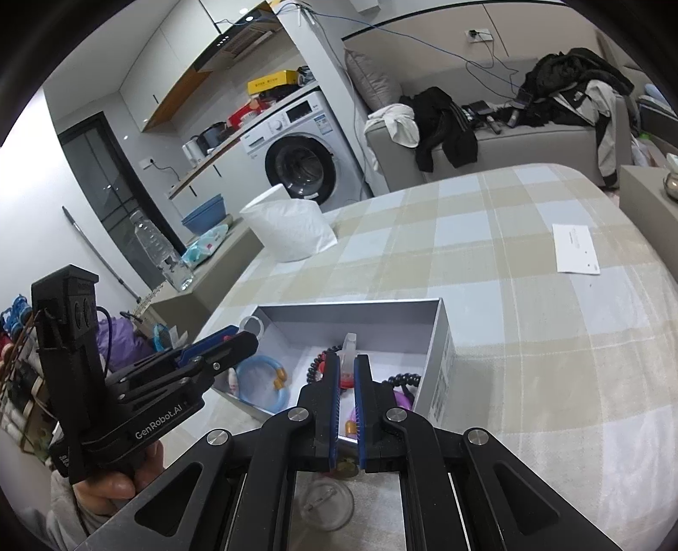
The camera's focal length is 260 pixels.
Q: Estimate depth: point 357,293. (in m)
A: 0.307 m
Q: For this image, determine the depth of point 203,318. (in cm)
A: 52.9 cm
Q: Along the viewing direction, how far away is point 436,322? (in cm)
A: 14.1 cm
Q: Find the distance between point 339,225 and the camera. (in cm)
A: 49.6 cm
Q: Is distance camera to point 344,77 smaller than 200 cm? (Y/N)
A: Y
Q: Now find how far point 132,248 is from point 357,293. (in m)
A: 2.300 m
